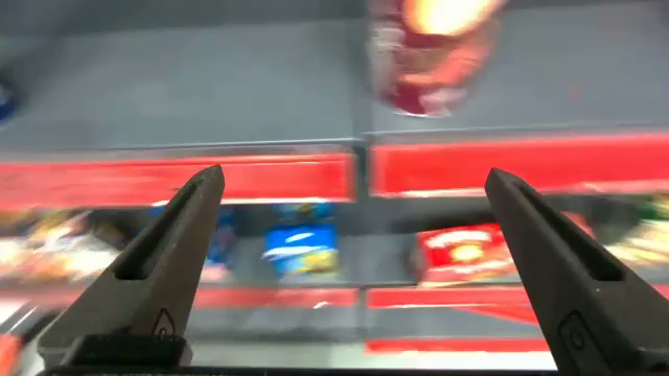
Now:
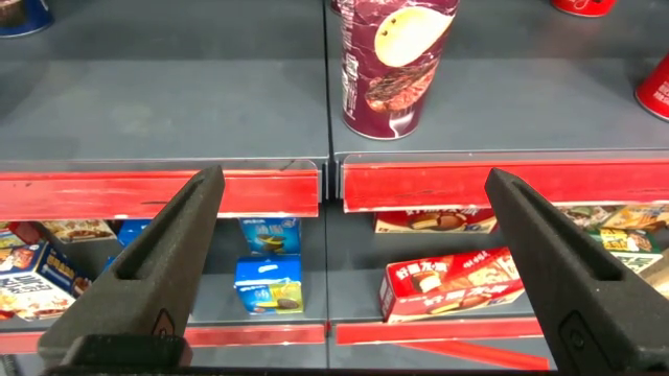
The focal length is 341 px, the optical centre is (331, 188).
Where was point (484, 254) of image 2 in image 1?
hidden
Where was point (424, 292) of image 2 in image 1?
[458, 262]
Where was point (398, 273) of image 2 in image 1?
[431, 242]
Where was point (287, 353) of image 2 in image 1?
[321, 312]
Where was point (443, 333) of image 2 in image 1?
[478, 299]
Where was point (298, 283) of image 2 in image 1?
[331, 250]
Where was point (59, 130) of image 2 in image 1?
[80, 112]
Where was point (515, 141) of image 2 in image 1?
[579, 114]
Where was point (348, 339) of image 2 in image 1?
[381, 303]
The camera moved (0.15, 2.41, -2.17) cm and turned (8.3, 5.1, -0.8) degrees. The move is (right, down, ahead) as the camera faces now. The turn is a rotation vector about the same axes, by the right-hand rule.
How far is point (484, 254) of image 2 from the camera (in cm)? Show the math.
In image 1: hidden, so can't triangulate
Depth ~ 53.0 cm
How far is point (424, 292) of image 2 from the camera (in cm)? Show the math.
In image 1: (458, 262)
Lens distortion: small
Corrected for the turn = (458, 262) rotated by (-8.3, -5.1, 0.8) degrees = (428, 314)
Shift in y = 314 - 292 = 22 px
Pixels from centre = 314 - 188 = 126 px
Depth = (focal length * move down - pixels from centre * move ahead) / shift = (341 * 2.41 - 126 * (-2.17)) / 22 = (821.81 - (-273.42)) / 22 = 1095.23 / 22 = 49.8 cm
